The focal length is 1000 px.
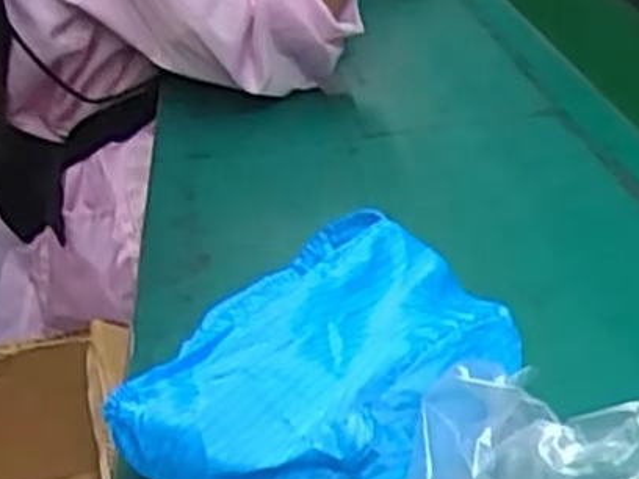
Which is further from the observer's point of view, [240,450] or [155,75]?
[155,75]

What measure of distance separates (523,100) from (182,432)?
542mm

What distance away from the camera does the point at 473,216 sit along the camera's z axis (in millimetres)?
785

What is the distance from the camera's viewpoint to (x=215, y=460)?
0.430 metres

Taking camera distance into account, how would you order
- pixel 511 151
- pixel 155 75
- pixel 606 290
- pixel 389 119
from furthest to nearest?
pixel 155 75 → pixel 389 119 → pixel 511 151 → pixel 606 290

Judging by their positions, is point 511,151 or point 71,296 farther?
point 71,296

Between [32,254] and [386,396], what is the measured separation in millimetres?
810

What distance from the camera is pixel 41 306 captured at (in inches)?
45.65

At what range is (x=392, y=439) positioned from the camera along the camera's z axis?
43.7 cm

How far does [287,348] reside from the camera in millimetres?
470

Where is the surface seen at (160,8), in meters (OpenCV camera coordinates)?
(-0.139, -0.203, 0.895)

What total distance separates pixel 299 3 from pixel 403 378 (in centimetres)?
51.4

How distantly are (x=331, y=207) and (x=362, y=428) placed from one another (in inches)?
11.71

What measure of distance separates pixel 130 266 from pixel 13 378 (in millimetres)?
277

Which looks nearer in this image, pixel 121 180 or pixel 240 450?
pixel 240 450

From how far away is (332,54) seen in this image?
904 mm

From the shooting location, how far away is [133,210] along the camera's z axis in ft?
3.624

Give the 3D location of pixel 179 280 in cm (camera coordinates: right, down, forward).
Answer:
(-9.0, 2.7, 65.4)

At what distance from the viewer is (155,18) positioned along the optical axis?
2.984 feet

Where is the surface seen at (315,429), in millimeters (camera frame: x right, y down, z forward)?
(-2, 80, 419)

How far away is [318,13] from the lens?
877 mm

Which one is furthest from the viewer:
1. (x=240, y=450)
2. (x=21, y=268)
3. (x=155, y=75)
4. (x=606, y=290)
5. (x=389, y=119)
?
(x=21, y=268)

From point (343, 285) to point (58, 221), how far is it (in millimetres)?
620
